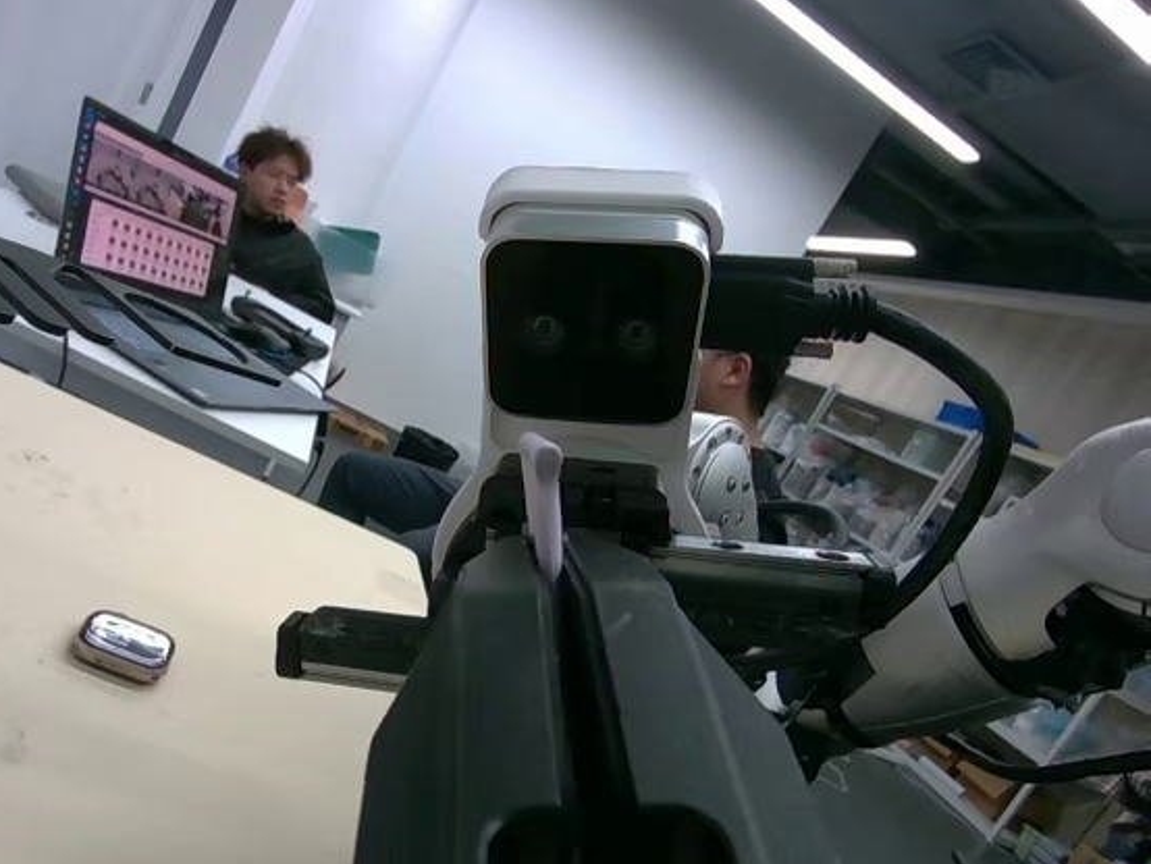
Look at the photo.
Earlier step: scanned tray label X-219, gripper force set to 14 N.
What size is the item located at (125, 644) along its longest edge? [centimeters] 4.1 cm.
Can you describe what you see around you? I'm in an indoor workspace with my gripper over the edge of a table and another robot arm with a camera unit facing me. Two people are partly visible behind it, one of them near an open laptop on a white desk. There are storage shelves full of items on the right and long ceiling lights above.
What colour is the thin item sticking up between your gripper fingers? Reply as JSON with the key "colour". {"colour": "light purple"}
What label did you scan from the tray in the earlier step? The tray label I scanned was X-219.
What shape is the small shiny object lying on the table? It is a rectangle with rounded corners.
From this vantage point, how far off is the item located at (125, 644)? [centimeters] 35.7 cm, roughly.
